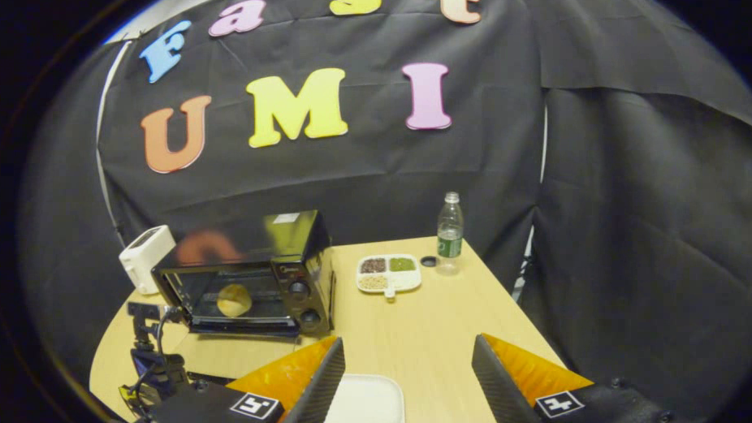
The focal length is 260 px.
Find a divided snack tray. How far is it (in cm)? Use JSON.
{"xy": [376, 265], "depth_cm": 65.7}
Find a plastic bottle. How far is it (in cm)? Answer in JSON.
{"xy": [448, 223], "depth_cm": 57.9}
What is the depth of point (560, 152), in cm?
76.7
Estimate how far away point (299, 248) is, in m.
0.400
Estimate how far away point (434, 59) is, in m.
0.720
